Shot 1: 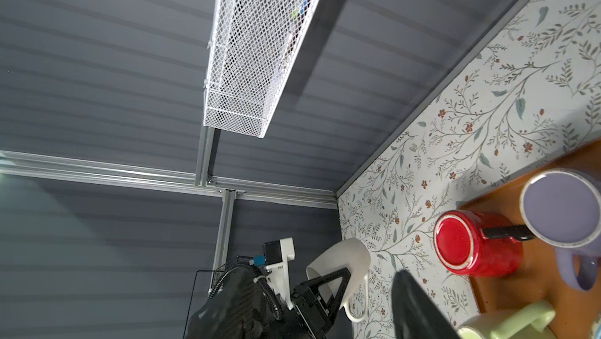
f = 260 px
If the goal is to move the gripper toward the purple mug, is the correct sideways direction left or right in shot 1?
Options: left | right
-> right
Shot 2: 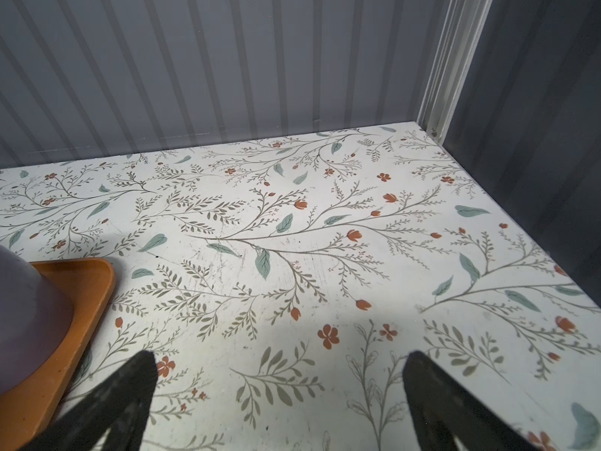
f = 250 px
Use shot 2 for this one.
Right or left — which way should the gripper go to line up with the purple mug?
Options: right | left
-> left
